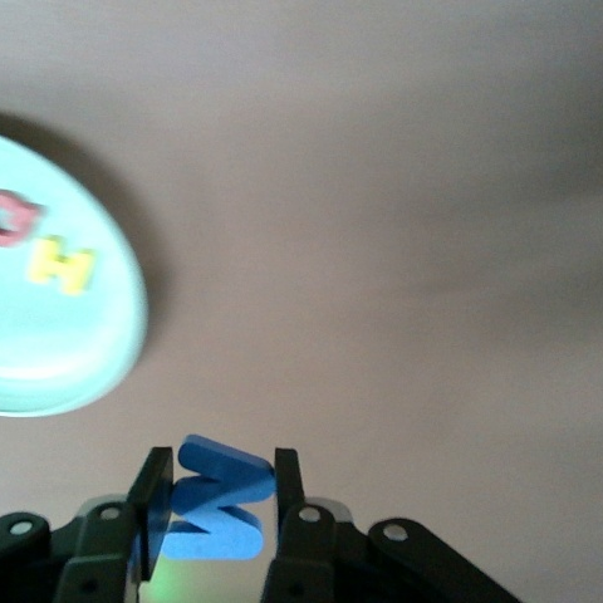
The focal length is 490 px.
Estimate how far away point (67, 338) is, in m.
0.33
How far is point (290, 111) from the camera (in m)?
0.25
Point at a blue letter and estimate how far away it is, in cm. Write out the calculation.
Location: (214, 500)
Opposite edges: (210, 559), (231, 447)
Size in the image = √((231 - 210)² + (559 - 447)²) = 114 px
Real size ≈ 3.5 cm
Distance from the camera = focal length · real size / size in the image = 490 · 3.5 / 114 = 15.0 cm
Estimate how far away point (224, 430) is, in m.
0.38
